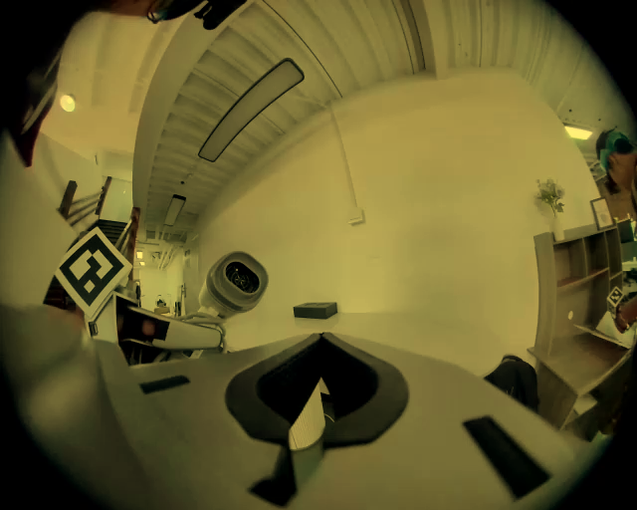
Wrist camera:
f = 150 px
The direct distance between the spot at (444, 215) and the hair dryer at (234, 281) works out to 92.6 cm.
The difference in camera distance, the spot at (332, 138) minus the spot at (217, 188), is -116.4 cm.
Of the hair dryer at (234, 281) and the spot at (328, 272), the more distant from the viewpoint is the spot at (328, 272).
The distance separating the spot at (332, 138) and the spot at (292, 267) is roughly 111.0 cm.
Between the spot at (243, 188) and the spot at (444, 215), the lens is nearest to the spot at (444, 215).
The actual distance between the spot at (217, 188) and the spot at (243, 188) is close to 100.7 cm.
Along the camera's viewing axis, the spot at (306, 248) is 109.7 cm out.
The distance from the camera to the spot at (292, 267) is 115.3 cm.
